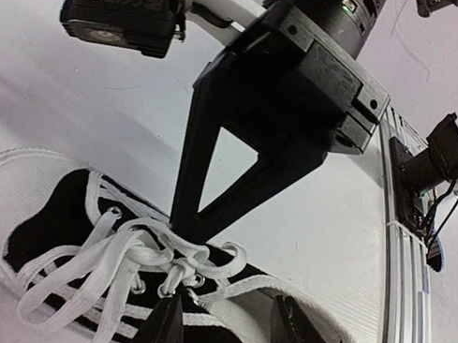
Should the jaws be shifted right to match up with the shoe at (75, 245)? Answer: Nope.
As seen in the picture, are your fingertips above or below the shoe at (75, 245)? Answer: In the picture, the fingertips are below the shoe at (75, 245).
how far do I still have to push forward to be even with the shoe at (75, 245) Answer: Roughly 1.8in ahead of the tips.
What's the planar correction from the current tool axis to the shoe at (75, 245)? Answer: Move the gripper 3.1in left and 0.8in down.
